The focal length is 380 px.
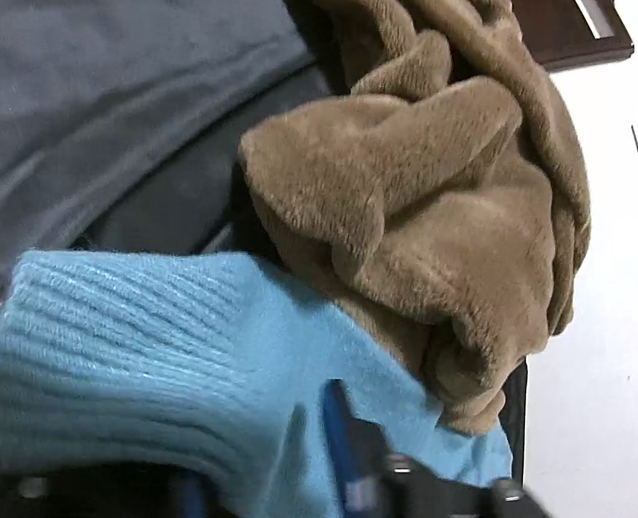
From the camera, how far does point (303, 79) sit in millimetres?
202

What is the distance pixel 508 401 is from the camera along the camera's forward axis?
446 mm

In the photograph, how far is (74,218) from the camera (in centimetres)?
10.2

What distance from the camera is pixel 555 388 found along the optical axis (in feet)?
2.902

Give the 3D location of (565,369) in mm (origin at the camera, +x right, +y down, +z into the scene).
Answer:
(716, 289, 877)

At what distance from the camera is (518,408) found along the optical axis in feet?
1.613

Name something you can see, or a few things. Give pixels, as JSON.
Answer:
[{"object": "brown fleece garment", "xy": [419, 181]}]

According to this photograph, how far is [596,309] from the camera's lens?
0.828 meters

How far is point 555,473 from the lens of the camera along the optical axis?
2.656 feet

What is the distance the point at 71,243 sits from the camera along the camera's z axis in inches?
4.00
